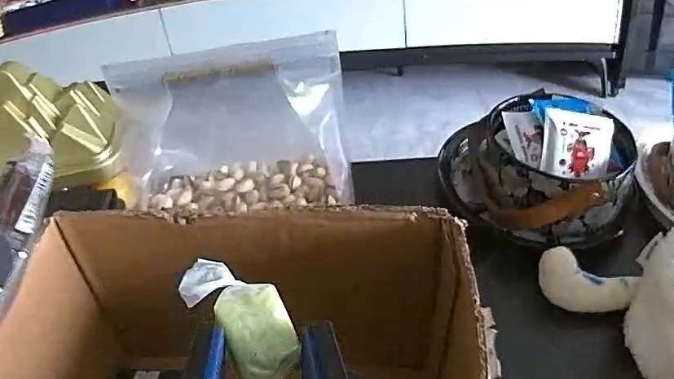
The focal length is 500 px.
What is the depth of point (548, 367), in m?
0.31
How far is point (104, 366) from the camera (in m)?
0.34
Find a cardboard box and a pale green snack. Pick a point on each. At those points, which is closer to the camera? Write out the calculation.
Cardboard box: pixel (99, 307), depth ≈ 33.8 cm
Pale green snack: pixel (253, 318), depth ≈ 12.4 cm
Depths: 12.4 < 33.8
Closer to the camera: pale green snack
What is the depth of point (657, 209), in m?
0.38
